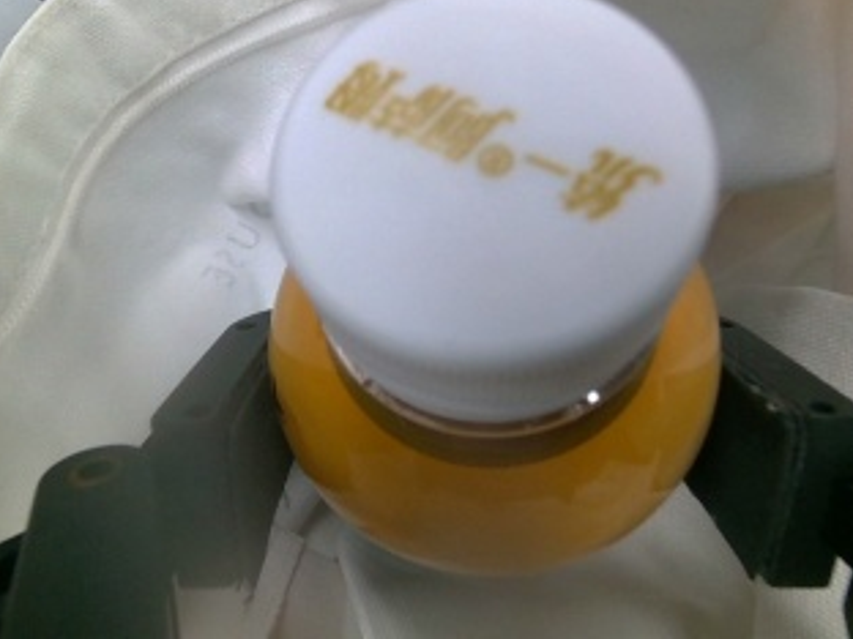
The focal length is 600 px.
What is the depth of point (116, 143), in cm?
14.5
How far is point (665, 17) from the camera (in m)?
0.12
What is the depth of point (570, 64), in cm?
3.1
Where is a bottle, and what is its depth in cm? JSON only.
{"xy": [493, 320], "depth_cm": 2.7}
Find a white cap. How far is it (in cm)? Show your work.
Position in the image: (498, 167)
Edges: (301, 93), (674, 295)
Apparent span = sqrt((674 - 301)**2 + (295 - 93)**2) = 424 px
Physical span ~ 2.2 cm
Depth = focal length * physical span / apparent span = 600 * 2.2 / 424 = 3.1 cm
